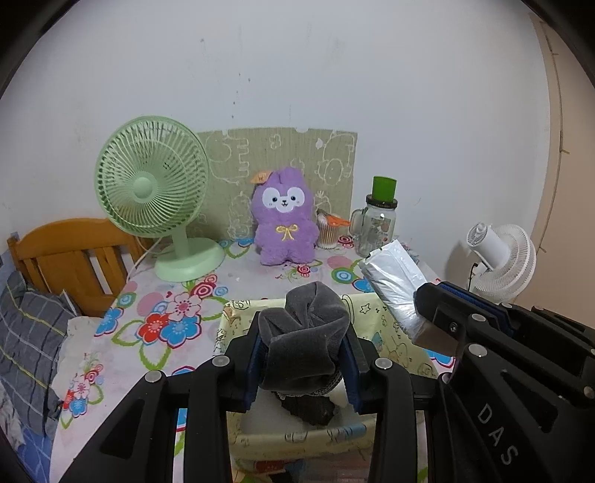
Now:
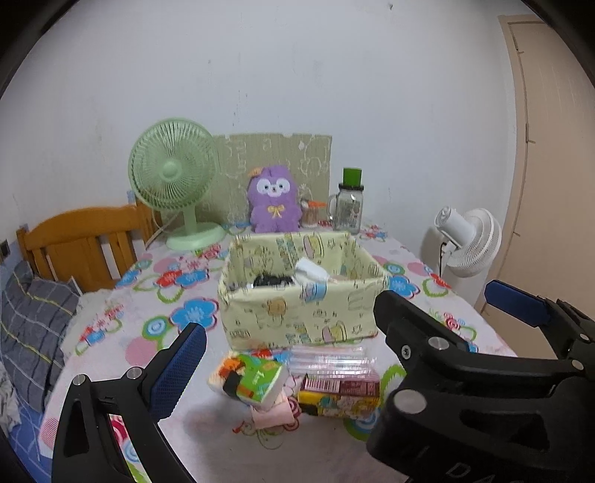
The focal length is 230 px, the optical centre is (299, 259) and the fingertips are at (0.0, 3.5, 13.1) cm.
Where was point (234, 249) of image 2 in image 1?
[228, 323]
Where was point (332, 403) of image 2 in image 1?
out of view
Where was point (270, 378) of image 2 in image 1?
out of view
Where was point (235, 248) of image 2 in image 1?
[228, 323]
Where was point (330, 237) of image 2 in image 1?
[363, 300]
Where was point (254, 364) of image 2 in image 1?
out of view
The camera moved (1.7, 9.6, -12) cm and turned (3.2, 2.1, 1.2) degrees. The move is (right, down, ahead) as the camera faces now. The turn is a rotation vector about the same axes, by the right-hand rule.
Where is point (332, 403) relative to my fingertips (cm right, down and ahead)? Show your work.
Same point in image 1: out of view, so can't triangulate
Estimated depth: about 17.4 cm
Right of the camera: about 2.9 cm
Down from the camera: about 12.9 cm
From the fingertips = (right, down, depth) - fingertips = (2.9, 12.9, 17.4) - (0.0, 3.5, 13.1) = (2.9, 9.4, 4.3) cm
Between the fingers? no
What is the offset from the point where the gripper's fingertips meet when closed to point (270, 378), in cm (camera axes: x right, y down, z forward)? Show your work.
Same point in image 1: out of view, so can't triangulate
Estimated depth: about 19.9 cm
Right of the camera: about -2.8 cm
Down from the camera: about 11.4 cm
From the fingertips = (right, down, depth) - fingertips = (-2.8, 11.4, 19.9) - (0.0, 3.5, 13.1) = (-2.8, 7.9, 6.8) cm
Between the fingers? no
